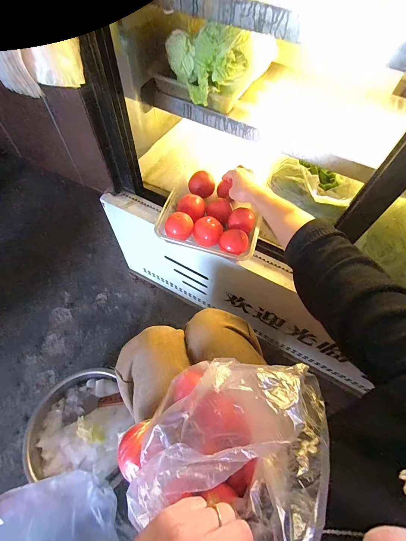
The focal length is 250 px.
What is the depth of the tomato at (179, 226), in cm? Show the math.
Opposite edges: (164, 227), (193, 227)
Actual size ≈ 7.0 cm
Size in pixels = 193 − 164 = 29 px
Distance from the camera = focal length × actual size / size in pixels = 250 × 7.0 / 29 = 60.3 cm
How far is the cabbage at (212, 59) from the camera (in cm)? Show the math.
Opposite edges: (168, 62), (248, 62)
Actual size ≈ 17.5 cm
Size in pixels = 248 − 168 = 80 px
Distance from the camera = focal length × actual size / size in pixels = 250 × 17.5 / 80 = 54.7 cm
